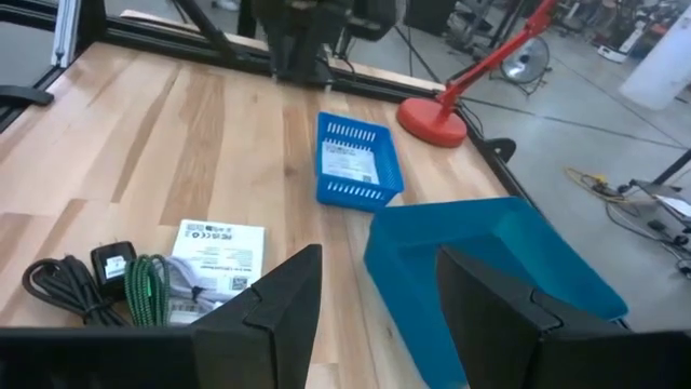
To move the black plug adapter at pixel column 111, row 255 to the centre of the picture, should it be slid left or right?
=> Right.
Which thirds line would the black plug adapter have to cross the centre of the frame to reach: left or right?
=> Right.
